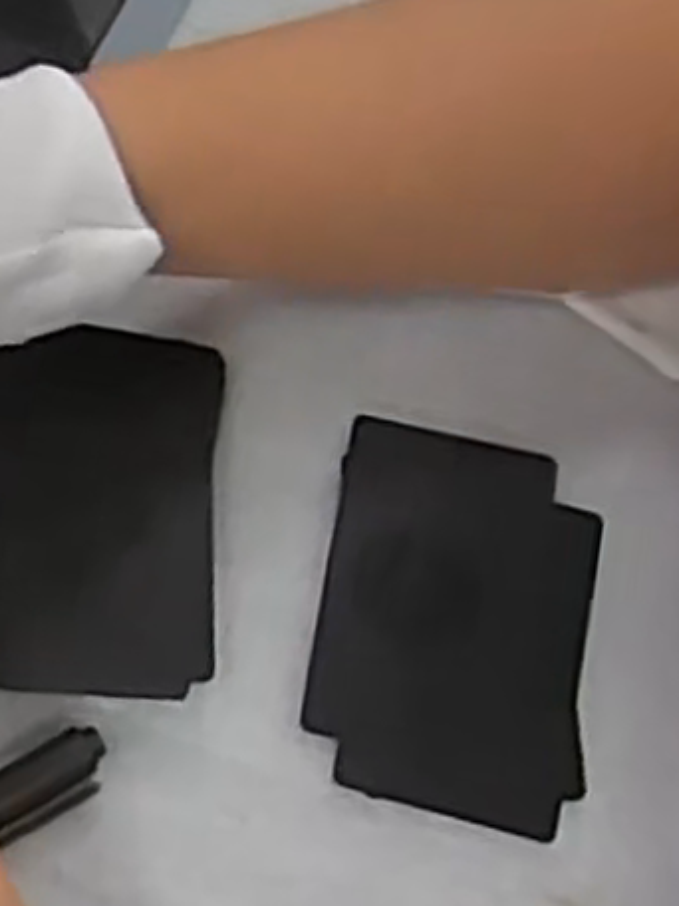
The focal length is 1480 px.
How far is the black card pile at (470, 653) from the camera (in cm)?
36.3
